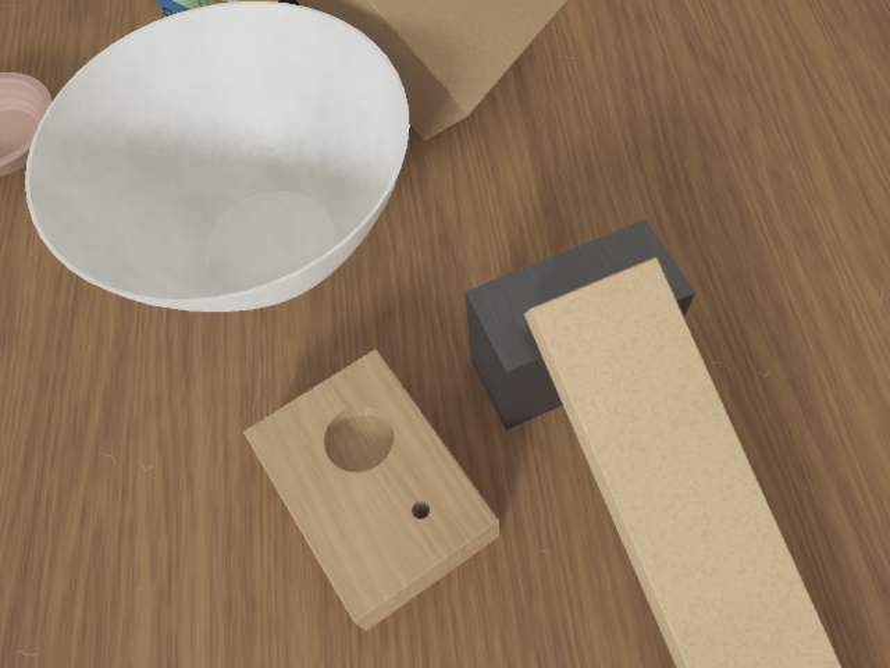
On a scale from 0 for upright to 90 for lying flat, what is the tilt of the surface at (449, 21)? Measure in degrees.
50°.
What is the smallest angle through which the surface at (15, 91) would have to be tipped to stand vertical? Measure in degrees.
35°.
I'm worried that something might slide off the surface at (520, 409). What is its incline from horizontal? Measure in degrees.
90°.
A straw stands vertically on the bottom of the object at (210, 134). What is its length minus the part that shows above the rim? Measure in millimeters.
68 mm.
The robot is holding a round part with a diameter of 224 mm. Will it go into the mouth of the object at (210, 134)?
No.
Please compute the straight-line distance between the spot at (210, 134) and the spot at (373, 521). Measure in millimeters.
180 mm.
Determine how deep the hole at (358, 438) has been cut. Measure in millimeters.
9 mm.
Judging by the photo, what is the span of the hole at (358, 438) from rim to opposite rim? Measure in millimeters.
24 mm.
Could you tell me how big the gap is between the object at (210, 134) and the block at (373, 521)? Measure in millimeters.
31 mm.
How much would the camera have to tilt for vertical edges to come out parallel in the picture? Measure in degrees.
63°.
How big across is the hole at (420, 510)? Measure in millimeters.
6 mm.
